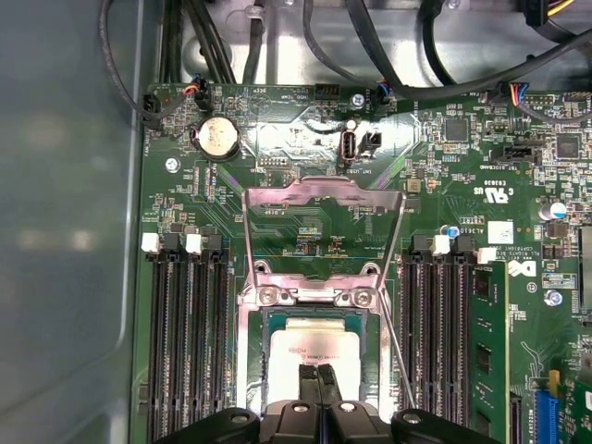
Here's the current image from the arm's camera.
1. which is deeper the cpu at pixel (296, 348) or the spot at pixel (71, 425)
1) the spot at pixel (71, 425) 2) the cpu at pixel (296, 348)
2
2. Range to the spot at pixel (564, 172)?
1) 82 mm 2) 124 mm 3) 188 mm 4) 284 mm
3
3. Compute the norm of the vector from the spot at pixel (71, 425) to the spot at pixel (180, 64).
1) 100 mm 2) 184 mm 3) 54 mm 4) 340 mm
2
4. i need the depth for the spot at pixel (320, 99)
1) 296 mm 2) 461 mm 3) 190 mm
3
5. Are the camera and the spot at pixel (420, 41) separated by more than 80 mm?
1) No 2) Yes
2
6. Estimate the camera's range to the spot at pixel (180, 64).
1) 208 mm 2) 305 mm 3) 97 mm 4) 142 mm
1
